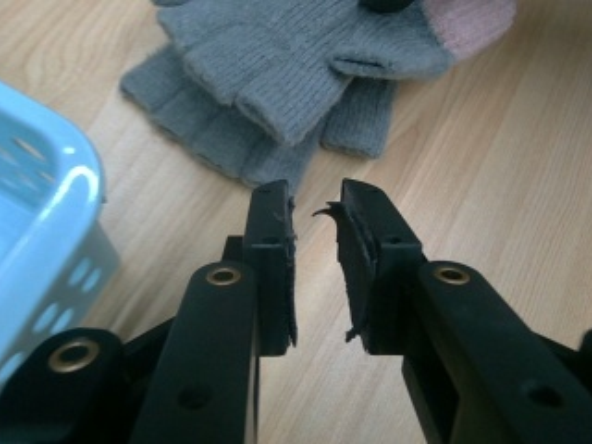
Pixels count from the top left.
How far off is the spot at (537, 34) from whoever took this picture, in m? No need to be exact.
0.25
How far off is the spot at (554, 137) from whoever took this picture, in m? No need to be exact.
0.22
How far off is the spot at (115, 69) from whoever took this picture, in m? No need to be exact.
0.18
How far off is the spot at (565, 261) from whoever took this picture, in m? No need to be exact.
0.20
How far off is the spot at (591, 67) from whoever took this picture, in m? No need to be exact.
0.25
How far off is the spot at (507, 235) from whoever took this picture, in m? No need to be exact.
0.20
